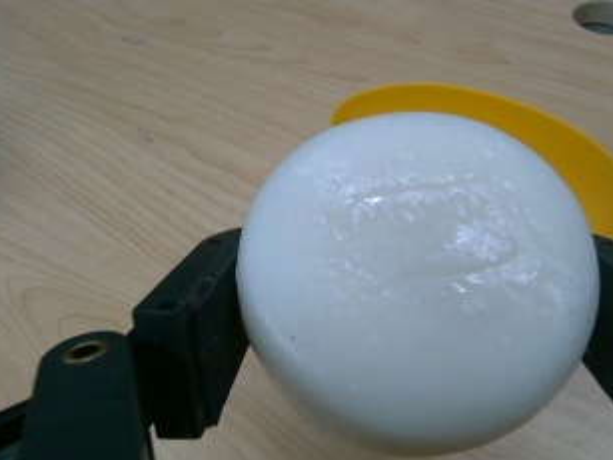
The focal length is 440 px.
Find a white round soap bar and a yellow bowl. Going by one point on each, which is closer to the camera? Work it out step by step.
White round soap bar: pixel (418, 267), depth ≈ 7.1 cm
Yellow bowl: pixel (592, 171), depth ≈ 17.1 cm
Compare the depths: 7.1 < 17.1
Closer to the camera: white round soap bar
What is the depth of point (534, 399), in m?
0.07
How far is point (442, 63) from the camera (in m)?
0.30
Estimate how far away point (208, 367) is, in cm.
7.1
